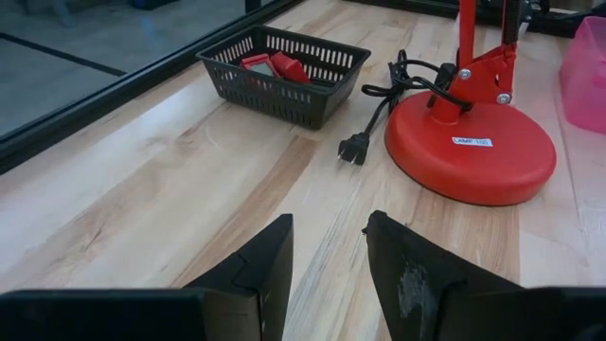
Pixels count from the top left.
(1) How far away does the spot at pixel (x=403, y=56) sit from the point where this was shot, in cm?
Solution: ~40.1cm
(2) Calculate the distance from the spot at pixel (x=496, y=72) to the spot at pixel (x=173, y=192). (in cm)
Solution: ~28.2cm
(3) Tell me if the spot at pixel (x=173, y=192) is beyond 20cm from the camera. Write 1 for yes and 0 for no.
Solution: 1
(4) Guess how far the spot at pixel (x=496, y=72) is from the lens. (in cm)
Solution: ~24.5cm
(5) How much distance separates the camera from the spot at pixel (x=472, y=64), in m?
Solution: ~0.250m
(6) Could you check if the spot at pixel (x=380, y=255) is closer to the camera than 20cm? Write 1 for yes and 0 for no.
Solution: 1
